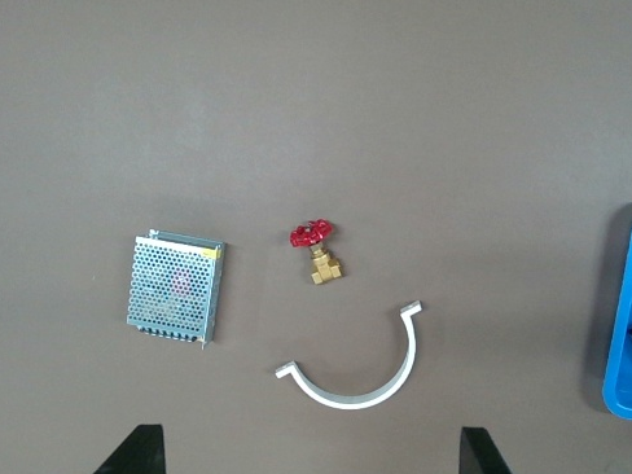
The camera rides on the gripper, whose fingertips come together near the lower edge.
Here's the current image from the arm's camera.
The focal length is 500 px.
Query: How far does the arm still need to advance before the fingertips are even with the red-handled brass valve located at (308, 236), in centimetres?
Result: Approximately 42.5 centimetres.
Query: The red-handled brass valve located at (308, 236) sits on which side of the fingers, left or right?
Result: Hmm, left.
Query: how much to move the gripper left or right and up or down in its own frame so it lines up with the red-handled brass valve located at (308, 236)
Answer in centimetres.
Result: Go 3.0 centimetres left and 5.8 centimetres up.
